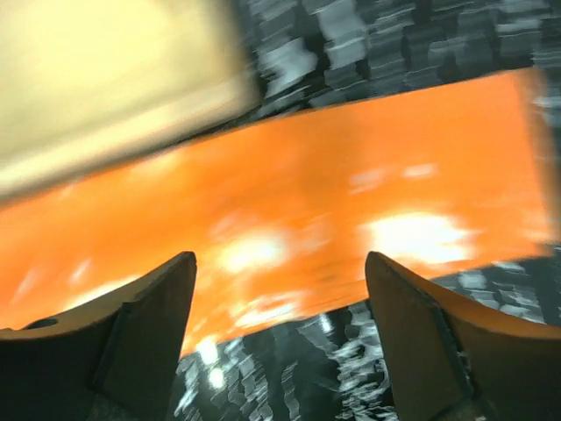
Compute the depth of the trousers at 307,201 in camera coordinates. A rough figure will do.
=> Approx. 0.30 m
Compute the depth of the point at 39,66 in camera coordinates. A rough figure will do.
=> Approx. 0.30 m
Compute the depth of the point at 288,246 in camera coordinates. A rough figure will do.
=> Approx. 0.30 m
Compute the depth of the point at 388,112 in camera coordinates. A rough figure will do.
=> Approx. 0.29 m
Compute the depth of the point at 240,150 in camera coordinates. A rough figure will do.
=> Approx. 0.29 m
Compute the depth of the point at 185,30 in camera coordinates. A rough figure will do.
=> Approx. 0.29 m
